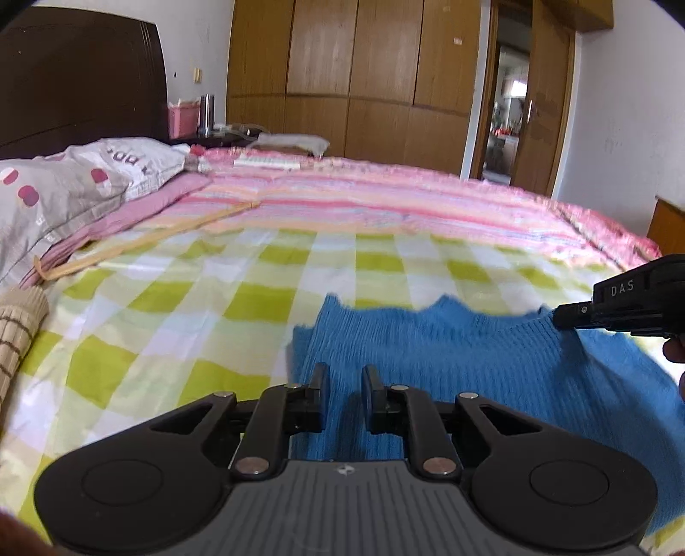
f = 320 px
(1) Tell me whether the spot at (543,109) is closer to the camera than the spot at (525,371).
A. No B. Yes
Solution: A
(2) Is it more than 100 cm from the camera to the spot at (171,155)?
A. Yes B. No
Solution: B
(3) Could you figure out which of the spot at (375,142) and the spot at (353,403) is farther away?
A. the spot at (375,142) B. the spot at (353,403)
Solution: A
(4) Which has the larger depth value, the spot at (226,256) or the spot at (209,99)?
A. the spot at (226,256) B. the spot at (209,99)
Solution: B
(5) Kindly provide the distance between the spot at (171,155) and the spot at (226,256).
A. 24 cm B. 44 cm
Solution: B
